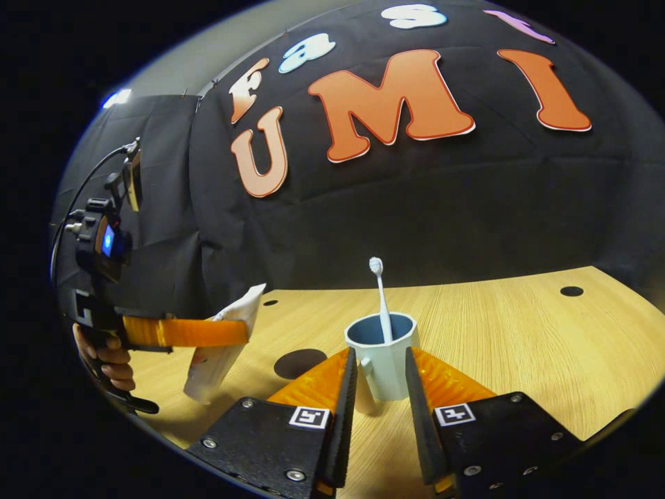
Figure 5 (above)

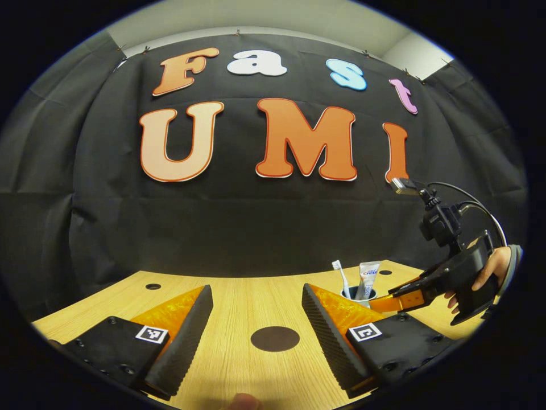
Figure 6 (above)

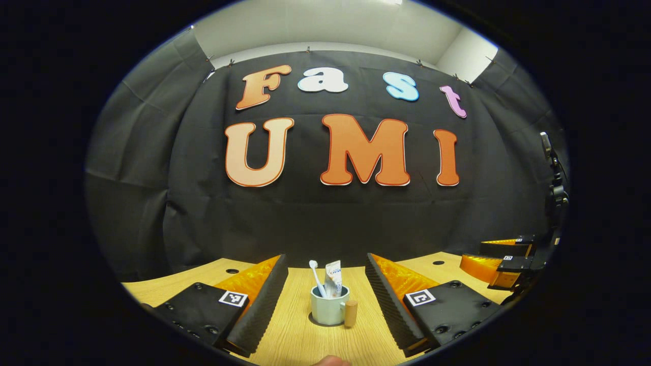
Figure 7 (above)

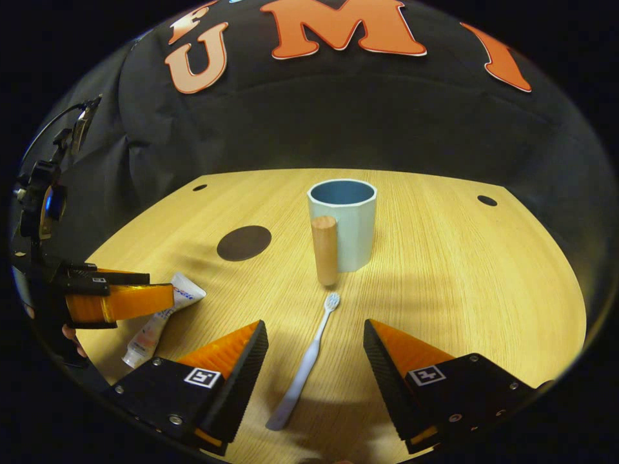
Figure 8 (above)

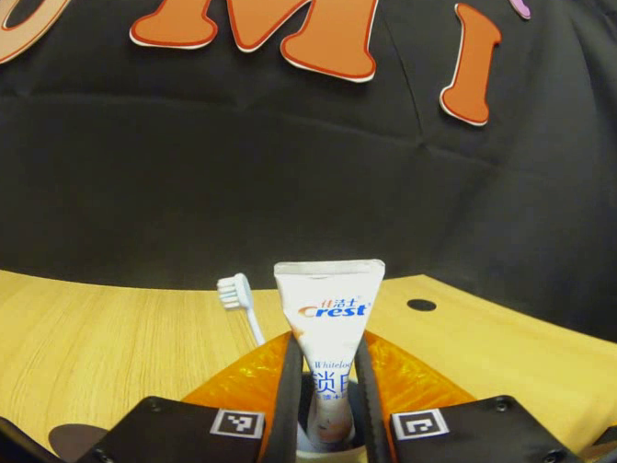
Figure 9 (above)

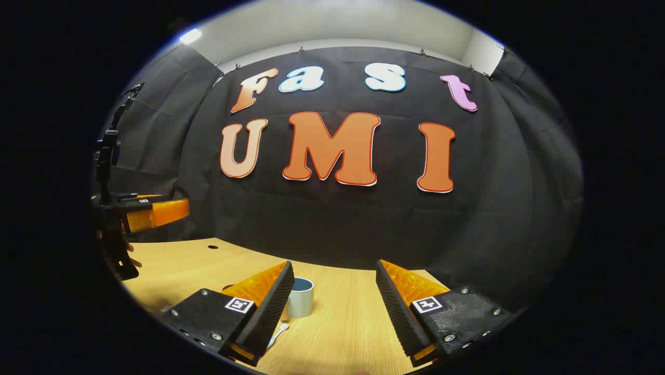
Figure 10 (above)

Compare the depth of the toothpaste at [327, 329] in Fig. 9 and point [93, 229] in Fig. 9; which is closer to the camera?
the toothpaste at [327, 329] in Fig. 9

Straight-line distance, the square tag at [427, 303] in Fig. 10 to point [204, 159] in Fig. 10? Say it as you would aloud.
ninety-five centimetres

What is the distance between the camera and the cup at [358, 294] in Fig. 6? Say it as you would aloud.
thirty-one centimetres

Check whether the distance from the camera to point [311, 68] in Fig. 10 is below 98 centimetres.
yep

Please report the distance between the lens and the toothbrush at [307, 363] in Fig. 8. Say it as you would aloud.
fifteen centimetres

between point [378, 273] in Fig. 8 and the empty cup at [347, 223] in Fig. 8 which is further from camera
point [378, 273] in Fig. 8

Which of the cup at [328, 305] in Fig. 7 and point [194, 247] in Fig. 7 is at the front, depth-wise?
the cup at [328, 305] in Fig. 7

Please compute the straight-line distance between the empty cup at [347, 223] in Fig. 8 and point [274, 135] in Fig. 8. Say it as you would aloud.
forty-seven centimetres

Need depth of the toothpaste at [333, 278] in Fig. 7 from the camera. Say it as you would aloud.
twenty-nine centimetres

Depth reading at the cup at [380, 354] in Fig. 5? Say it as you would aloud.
eighteen centimetres

